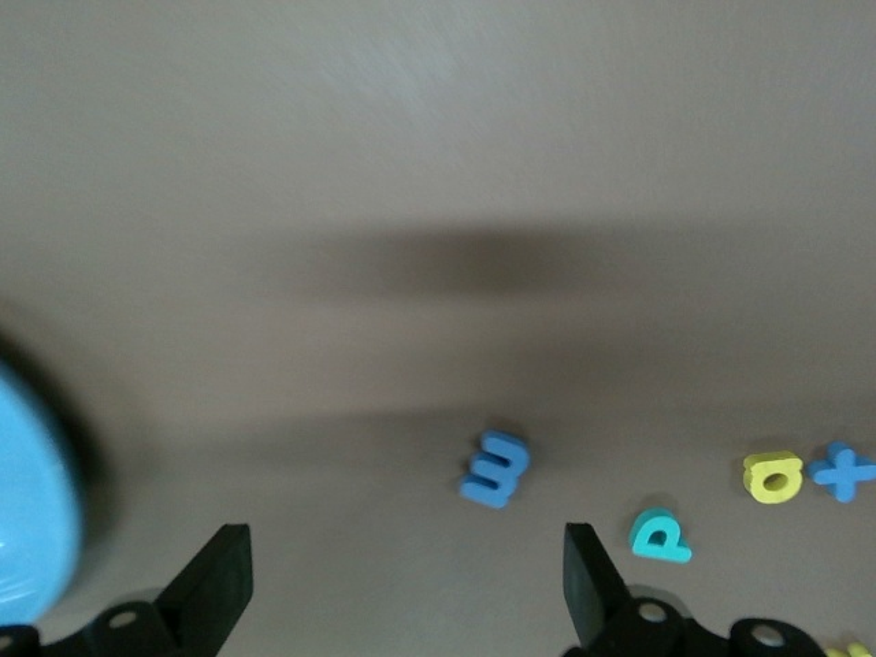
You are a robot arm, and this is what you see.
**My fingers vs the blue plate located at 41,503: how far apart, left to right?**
From here, 18.9 cm to the left.

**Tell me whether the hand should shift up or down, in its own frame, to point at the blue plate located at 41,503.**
The gripper should go down.

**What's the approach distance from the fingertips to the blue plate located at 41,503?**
Looks like 9.5 cm.

